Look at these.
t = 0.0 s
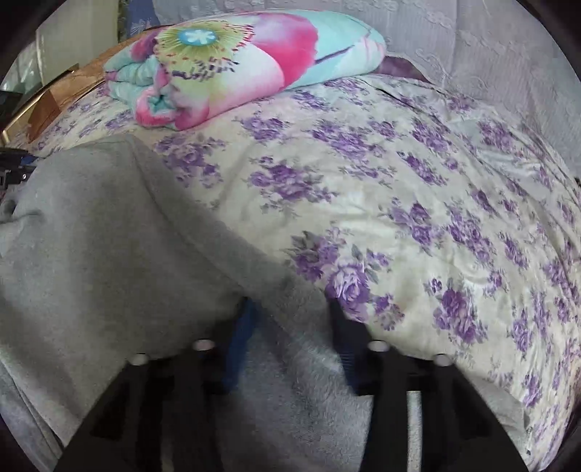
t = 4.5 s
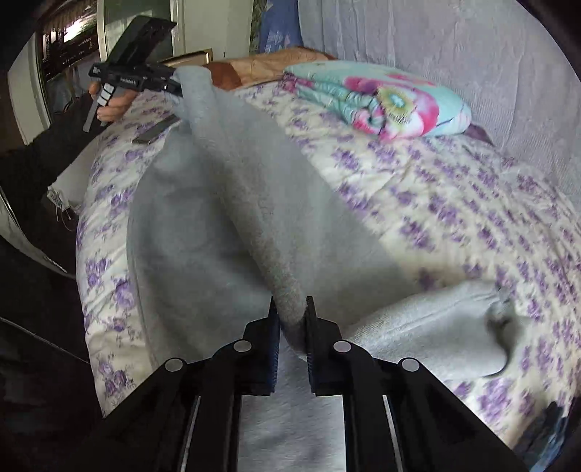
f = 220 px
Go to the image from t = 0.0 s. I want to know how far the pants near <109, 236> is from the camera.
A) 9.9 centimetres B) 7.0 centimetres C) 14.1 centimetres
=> A
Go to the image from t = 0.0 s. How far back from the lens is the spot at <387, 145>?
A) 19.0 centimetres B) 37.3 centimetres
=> A
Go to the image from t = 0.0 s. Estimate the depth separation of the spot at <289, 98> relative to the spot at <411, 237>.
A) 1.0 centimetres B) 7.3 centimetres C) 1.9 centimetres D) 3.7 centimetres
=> B
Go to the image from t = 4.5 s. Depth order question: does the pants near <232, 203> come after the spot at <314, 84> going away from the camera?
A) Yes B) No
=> B
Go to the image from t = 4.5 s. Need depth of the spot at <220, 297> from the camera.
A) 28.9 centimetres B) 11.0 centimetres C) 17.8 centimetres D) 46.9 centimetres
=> C
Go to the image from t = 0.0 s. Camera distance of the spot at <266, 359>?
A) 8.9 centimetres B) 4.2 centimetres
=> A
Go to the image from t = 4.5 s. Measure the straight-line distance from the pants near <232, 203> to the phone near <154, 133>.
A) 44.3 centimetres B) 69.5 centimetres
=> A
